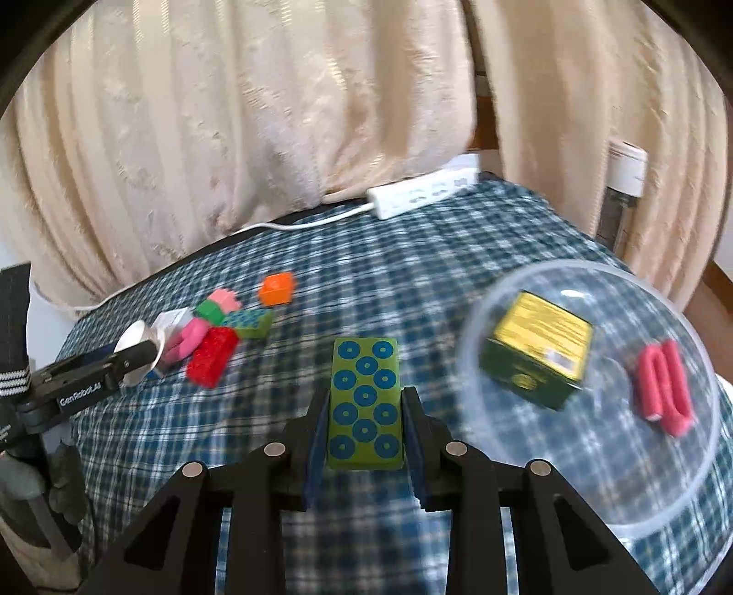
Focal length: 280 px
<question>Could you estimate how far the spot at pixel [379, 177] is from the camera?</question>
<answer>about 0.377 m</answer>
<question>What is the depth value of the spot at pixel [477, 358]?</question>
<answer>about 0.167 m</answer>
<question>Please report the distance between the lens and the spot at pixel [418, 218].</question>
<answer>about 0.378 m</answer>
<question>Quick one: depth of the spot at pixel [328, 317]?</question>
<answer>about 0.267 m</answer>
<question>How far does the spot at pixel [471, 107] sit from the spot at pixel [477, 358]?</question>
<answer>about 0.375 m</answer>
<question>Find the distance between the spot at pixel [265, 413] and the camera.</question>
<answer>about 0.204 m</answer>
<question>How far is the spot at pixel [370, 192] from me, looking through this camera?</question>
<answer>about 0.379 m</answer>
